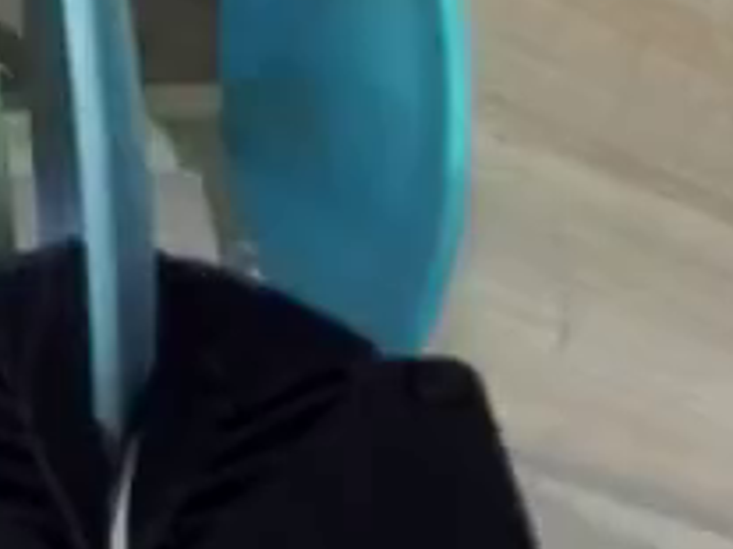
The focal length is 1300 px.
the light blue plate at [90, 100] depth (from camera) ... 7 inches
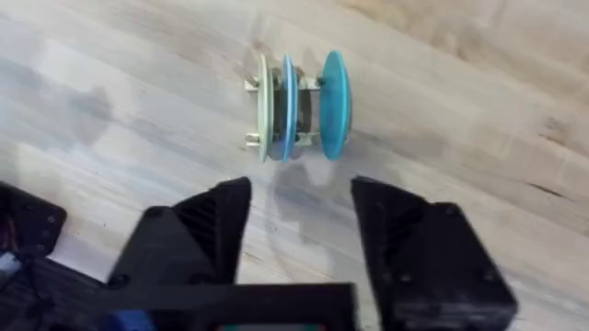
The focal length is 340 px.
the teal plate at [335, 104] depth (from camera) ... 13 inches
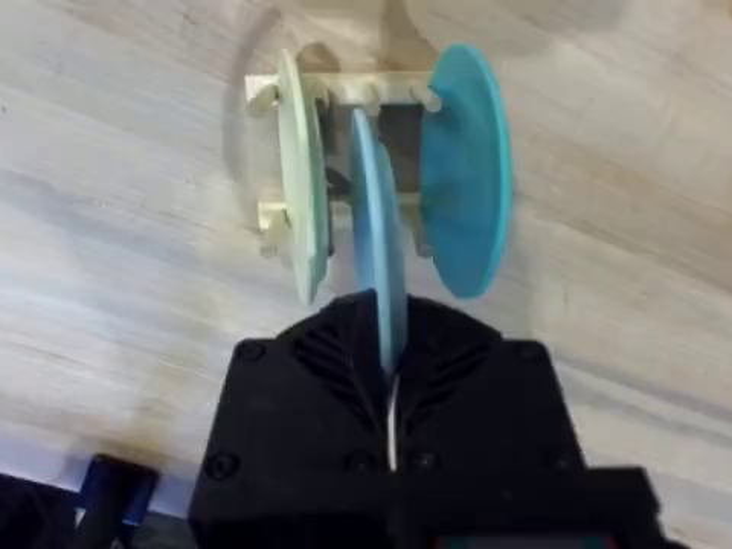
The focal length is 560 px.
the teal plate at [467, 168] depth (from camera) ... 9 inches
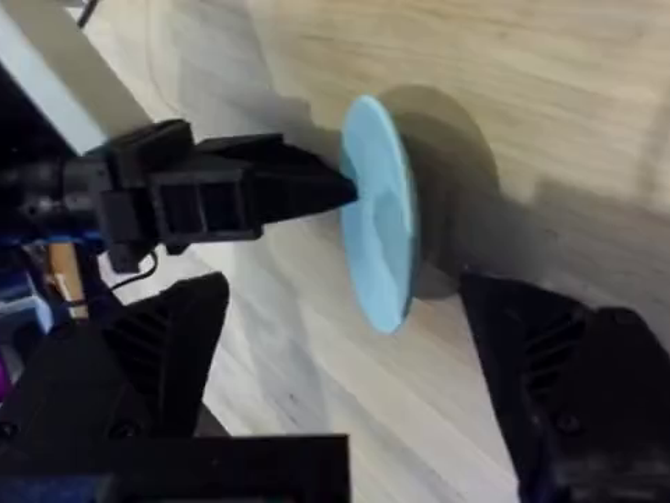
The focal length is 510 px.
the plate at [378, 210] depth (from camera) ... 10 inches
